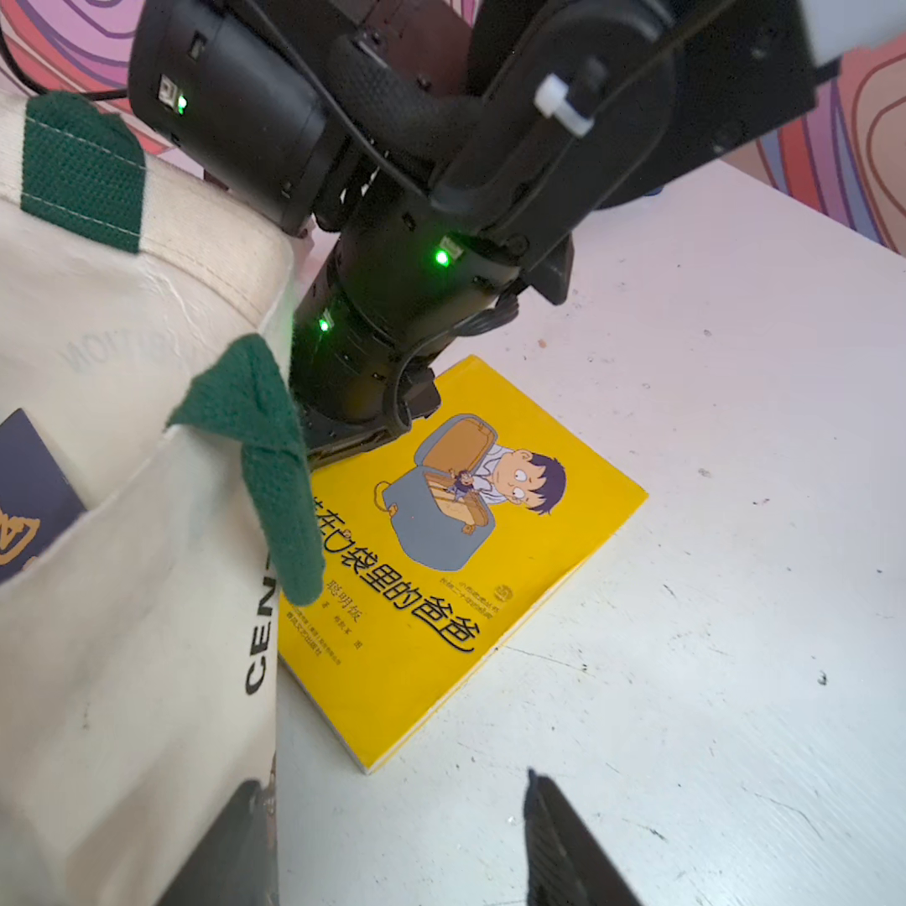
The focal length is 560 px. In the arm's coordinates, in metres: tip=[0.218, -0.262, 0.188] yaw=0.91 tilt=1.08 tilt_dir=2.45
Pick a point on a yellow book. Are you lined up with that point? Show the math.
Yellow book: at (463, 518)
Where the gripper would land if lowered straight down: (367, 877)
Gap right in the image ≈ 0.052 m
Gap up in the image ≈ 0.163 m
Image right, in the arm's axes = (cos(yaw), sin(yaw)) = (cos(0.91), sin(0.91)) = (0.614, 0.790)
Image up, in the arm's axes = (-sin(yaw), cos(yaw)) = (-0.790, 0.614)
Move = gap right × image right + gap up × image up = 0.052 × (0.614, 0.790) + 0.163 × (-0.790, 0.614) = (-0.097, 0.141) m
New position = tip + move = (0.218, -0.262) + (-0.097, 0.141) = (0.121, -0.121) m
Length of the move = √((-0.097)² + 0.141²) = 0.171 m
Lined up (within 0.02 m)? 0.171 ≥ 0.02, so no
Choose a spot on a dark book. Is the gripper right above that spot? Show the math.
Dark book: at (4, 505)
Where the gripper would land if lowered straight down: (367, 877)
Gap right in the image ≈ -0.163 m
Gap up in the image ≈ 0.125 m
Image right, in the arm's axes = (cos(yaw), sin(yaw)) = (cos(0.91), sin(0.91)) = (0.614, 0.790)
Image up, in the arm's axes = (-sin(yaw), cos(yaw)) = (-0.790, 0.614)
Move = gap right × image right + gap up × image up = -0.163 × (0.614, 0.790) + 0.125 × (-0.790, 0.614) = (-0.199, -0.052) m
New position = tip + move = (0.218, -0.262) + (-0.199, -0.052) = (0.019, -0.314) m
Length of the move = √((-0.199)² + (-0.052)²) = 0.206 m
Lined up (within 0.02 m)? 0.206 ≥ 0.02, so no
